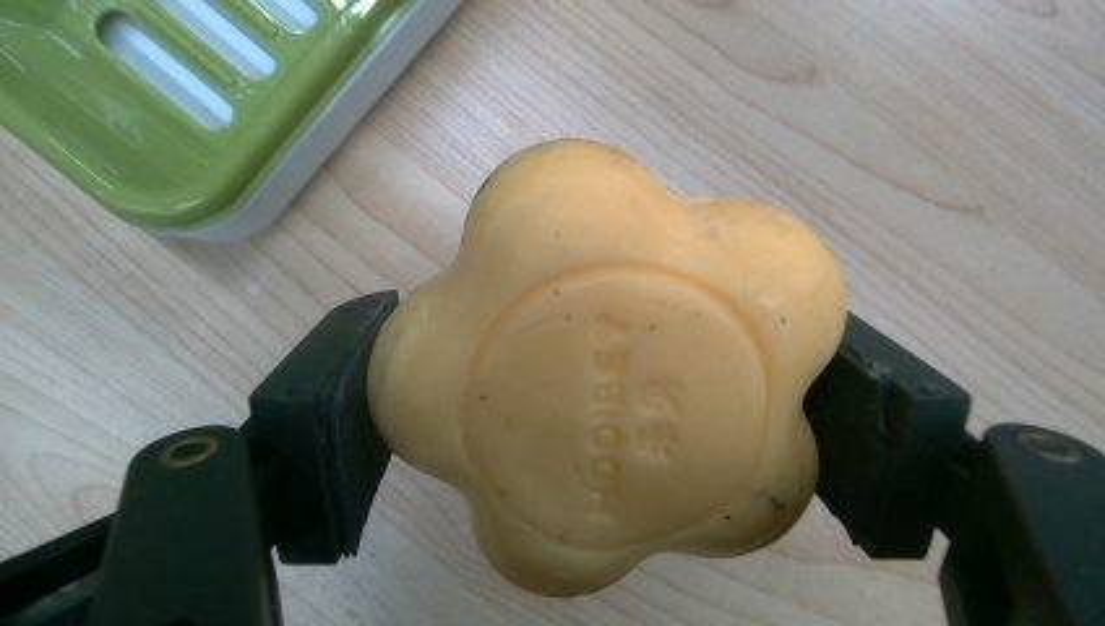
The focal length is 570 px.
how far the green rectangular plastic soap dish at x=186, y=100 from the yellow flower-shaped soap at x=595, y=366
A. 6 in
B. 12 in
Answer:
A. 6 in
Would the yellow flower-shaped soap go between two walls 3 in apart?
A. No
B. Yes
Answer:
B. Yes
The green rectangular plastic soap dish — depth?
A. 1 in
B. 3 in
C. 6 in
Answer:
C. 6 in
